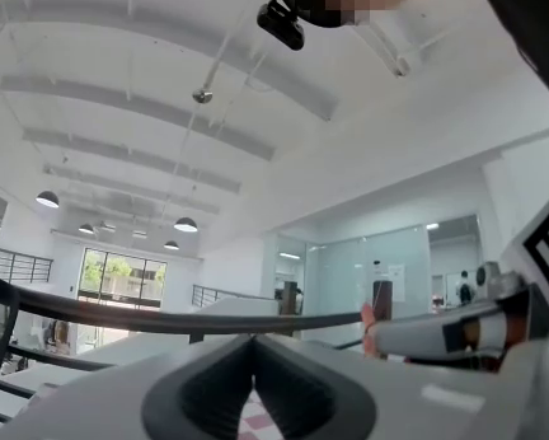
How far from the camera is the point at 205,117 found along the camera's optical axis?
290.3cm

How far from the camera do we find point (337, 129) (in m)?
2.661

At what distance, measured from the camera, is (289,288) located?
2647 millimetres

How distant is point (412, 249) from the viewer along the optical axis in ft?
10.218

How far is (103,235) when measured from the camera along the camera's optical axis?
4372 mm

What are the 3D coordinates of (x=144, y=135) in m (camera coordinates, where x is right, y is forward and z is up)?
(-2.370, 2.990, 1.655)

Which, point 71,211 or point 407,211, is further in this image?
point 71,211

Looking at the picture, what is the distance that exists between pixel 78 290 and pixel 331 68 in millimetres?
7575

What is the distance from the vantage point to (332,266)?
4322 millimetres

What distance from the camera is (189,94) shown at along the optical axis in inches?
97.01

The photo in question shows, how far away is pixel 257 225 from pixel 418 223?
300.4 centimetres

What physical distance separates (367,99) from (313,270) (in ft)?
11.656

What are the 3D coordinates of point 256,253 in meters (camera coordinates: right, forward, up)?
(-0.370, 3.870, -0.689)

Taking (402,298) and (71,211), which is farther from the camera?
(71,211)

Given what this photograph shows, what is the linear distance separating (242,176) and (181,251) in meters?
3.151

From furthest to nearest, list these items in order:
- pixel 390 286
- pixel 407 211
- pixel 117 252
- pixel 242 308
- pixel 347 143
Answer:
1. pixel 117 252
2. pixel 407 211
3. pixel 347 143
4. pixel 242 308
5. pixel 390 286

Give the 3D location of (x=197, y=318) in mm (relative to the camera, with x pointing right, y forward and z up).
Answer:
(-287, 635, -376)

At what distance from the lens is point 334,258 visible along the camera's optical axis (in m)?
4.339

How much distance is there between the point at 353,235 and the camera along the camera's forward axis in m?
4.075

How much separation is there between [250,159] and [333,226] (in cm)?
220.2

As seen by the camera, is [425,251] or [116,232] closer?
[425,251]

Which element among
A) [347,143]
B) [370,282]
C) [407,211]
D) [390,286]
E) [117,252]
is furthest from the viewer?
[117,252]

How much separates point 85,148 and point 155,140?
1.594 metres
